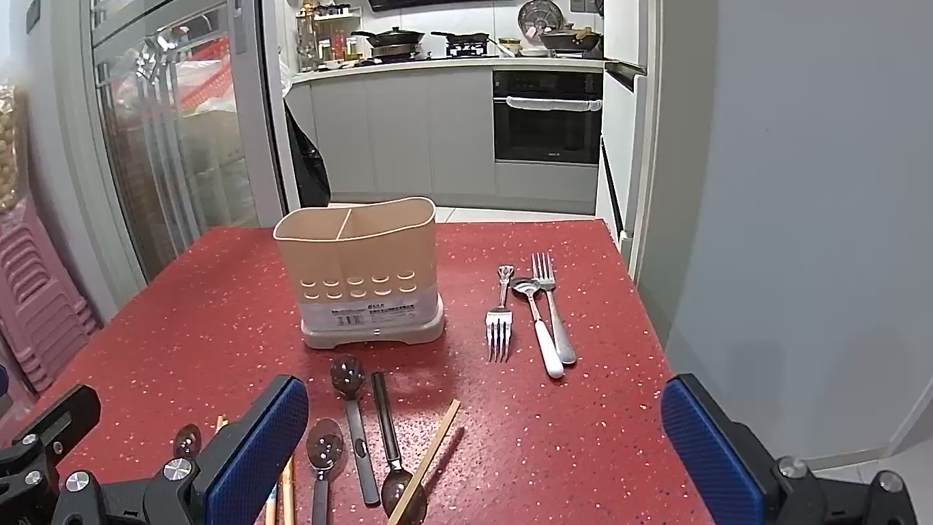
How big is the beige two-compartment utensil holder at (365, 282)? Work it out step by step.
Physical size ≈ 14.3 cm
Edge pixels: (353, 206), (364, 342)
Size in the image = √((364 - 353)² + (342 - 206)²) = 136 px
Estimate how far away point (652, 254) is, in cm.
54.4
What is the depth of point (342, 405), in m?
0.352
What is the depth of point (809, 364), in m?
0.565
